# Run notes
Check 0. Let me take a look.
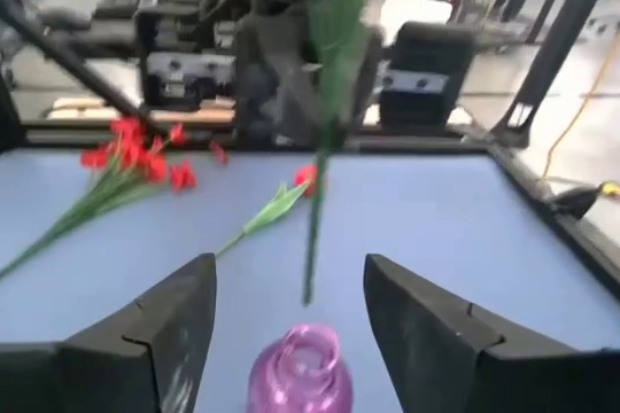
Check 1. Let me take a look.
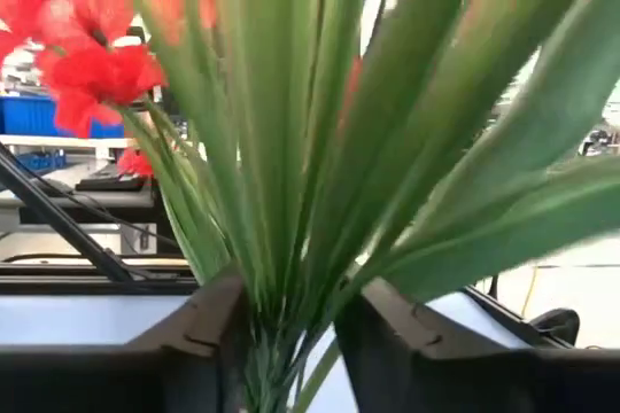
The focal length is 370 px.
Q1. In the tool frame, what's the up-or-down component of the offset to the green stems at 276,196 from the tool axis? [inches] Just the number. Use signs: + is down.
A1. -1.2

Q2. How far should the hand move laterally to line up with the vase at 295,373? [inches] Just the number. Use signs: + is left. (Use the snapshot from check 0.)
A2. -0.4

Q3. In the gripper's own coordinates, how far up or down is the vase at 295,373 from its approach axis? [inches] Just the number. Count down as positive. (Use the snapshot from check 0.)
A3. 3.5

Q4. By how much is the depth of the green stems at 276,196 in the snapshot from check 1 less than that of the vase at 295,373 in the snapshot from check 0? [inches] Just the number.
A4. 4.3

